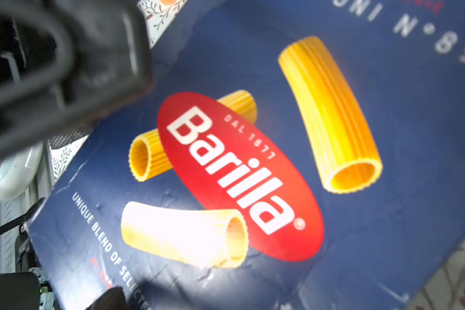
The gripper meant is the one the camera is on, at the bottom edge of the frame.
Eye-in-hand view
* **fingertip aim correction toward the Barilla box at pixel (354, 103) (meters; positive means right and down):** 0.039, -0.073
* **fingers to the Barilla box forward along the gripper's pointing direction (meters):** 0.014
